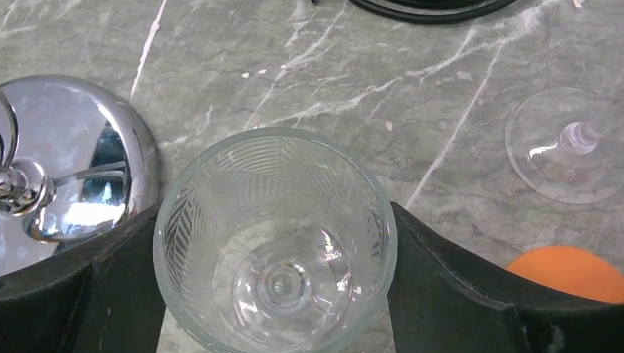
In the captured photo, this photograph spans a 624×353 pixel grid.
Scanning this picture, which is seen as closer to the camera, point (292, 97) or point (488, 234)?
point (488, 234)

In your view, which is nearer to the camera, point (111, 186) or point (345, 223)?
point (345, 223)

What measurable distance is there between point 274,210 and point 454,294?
3.02 inches

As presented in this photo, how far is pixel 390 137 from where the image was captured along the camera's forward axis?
0.253 m

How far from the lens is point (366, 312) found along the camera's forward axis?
4.64 inches

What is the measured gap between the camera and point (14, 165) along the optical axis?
233 millimetres

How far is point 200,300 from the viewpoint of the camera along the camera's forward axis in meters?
0.122

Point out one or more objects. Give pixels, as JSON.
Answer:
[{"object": "clear patterned glass", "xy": [275, 243]}]

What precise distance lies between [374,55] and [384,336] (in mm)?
161

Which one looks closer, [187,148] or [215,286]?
[215,286]

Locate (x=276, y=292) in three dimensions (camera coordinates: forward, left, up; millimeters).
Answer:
(137, 11, -36)

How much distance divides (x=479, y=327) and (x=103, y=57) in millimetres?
282

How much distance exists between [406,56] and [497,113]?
62 millimetres

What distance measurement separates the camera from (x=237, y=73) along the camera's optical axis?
0.876 ft

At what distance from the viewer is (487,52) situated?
26.0 cm

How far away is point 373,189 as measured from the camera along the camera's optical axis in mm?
126

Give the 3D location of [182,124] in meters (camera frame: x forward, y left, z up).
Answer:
(0.262, 0.080, 0.032)

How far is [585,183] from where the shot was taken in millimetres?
240
